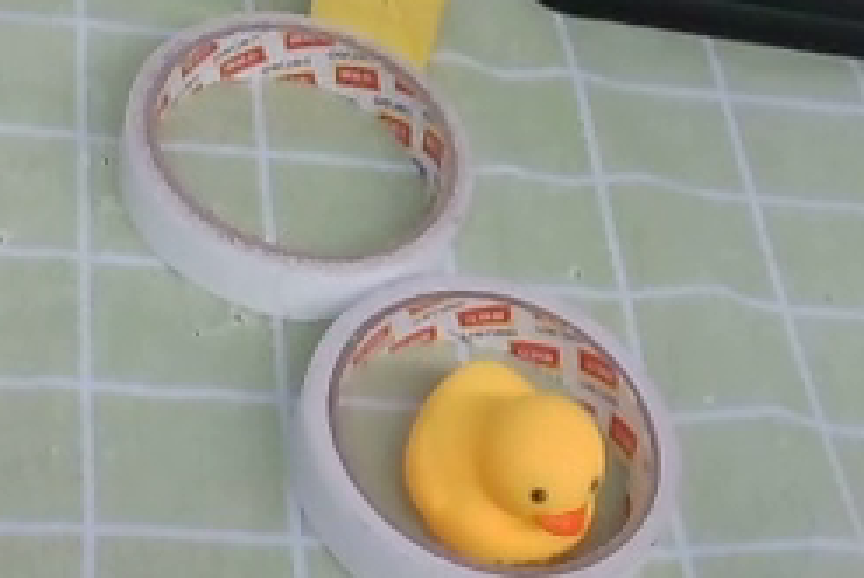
Q1. Width across the rubber duck near (491, 460), please. Round it. Say it as you would aloud.
A1. Two inches

Q2. depth of the rubber duck near (491, 460)
Round it. Say it as you would aloud.
A2. Nineteen inches

